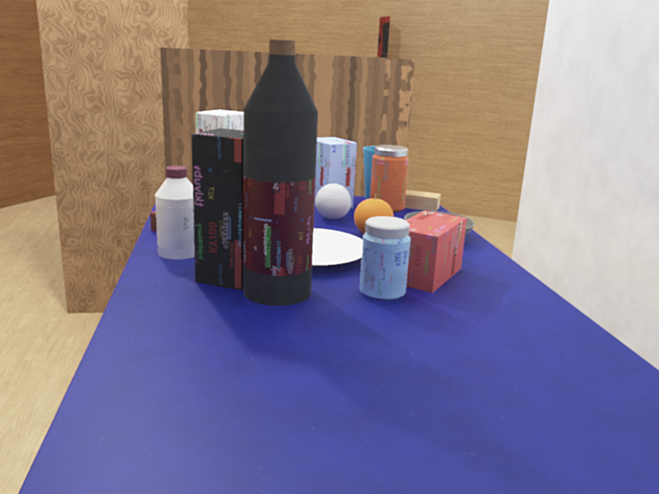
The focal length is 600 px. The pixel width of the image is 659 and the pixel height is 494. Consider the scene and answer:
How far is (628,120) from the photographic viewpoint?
3.344ft

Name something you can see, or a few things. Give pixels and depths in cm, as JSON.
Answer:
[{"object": "ball", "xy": [333, 202], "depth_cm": 109.3}, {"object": "block", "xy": [422, 200], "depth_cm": 122.8}, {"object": "jar", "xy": [390, 175], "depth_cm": 117.0}]

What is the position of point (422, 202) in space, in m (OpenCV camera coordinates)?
(0.191, -0.090, 1.229)

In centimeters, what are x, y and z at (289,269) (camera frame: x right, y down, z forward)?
(-4.9, 2.7, 73.0)

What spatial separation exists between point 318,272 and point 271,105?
274mm

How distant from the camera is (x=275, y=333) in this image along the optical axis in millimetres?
669

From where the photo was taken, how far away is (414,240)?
79.8 centimetres

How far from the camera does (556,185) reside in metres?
1.247

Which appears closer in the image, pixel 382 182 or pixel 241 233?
pixel 241 233

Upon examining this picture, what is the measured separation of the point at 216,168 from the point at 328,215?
0.391 meters

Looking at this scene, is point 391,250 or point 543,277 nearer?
point 391,250

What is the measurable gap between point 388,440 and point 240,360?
186 mm

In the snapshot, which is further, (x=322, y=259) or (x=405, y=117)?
(x=405, y=117)

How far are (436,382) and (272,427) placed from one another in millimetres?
173

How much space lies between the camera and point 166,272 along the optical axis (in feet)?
2.727

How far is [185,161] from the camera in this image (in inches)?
58.29

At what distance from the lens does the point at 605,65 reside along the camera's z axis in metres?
1.083

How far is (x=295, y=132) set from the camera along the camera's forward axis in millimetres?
680
